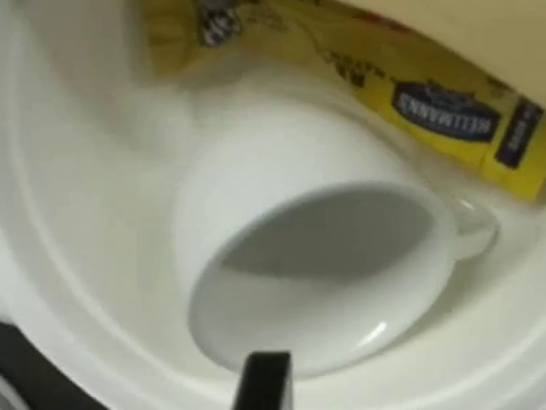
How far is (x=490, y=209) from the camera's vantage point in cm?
23.5

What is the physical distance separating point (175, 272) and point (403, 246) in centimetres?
5.3

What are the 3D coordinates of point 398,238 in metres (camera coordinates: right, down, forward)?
(0.030, 0.008, 0.224)

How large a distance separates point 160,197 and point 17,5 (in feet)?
0.17

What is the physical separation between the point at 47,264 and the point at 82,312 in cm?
1.2

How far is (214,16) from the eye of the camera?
0.23 metres

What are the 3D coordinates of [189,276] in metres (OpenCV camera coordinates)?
(-0.018, 0.016, 0.212)

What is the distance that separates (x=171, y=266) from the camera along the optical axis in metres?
0.22

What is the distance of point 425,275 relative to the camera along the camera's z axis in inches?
8.77

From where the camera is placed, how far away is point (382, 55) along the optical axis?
22.2cm

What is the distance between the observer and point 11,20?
0.20m

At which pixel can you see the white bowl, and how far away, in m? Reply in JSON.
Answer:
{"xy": [80, 182], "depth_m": 0.214}

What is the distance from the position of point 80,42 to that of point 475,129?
0.09 m

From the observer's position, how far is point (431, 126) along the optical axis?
8.83 inches

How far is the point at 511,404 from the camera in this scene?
206mm
